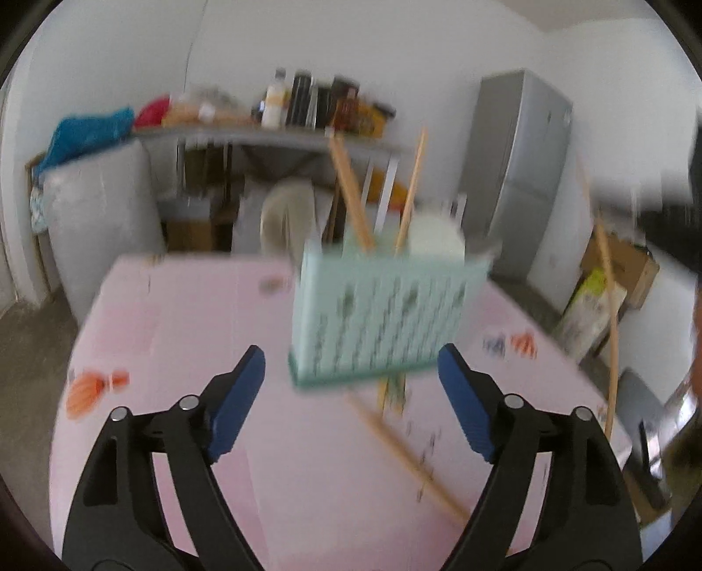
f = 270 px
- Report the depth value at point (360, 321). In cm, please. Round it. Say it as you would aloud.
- Twenty-two centimetres
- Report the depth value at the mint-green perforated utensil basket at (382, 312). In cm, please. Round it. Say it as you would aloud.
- Twenty-two centimetres
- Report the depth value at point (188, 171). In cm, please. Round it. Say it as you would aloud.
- One hundred thirty-seven centimetres
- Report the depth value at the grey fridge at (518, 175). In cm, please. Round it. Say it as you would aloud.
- One hundred fifty-three centimetres
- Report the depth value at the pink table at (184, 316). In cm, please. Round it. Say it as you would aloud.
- Twenty-eight centimetres
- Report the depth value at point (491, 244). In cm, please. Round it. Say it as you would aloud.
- Twenty-five centimetres
